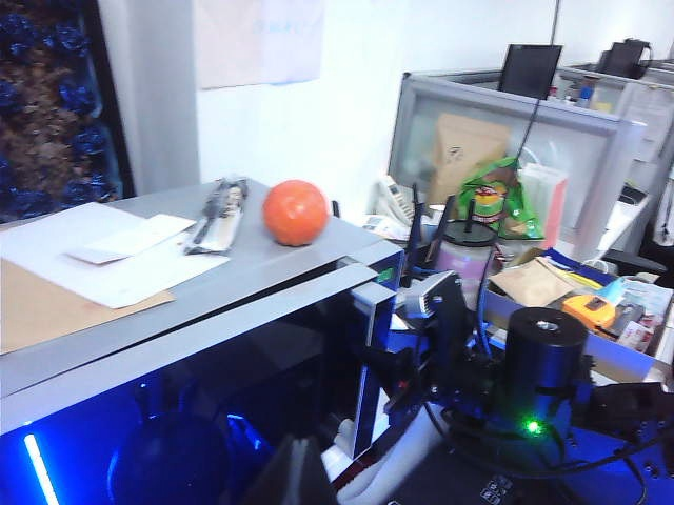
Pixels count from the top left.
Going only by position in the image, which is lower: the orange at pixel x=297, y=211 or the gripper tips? the gripper tips
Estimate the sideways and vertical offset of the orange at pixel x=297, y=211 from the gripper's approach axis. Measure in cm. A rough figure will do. 5 to the left, 13 down
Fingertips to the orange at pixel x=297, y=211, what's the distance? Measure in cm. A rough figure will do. 43
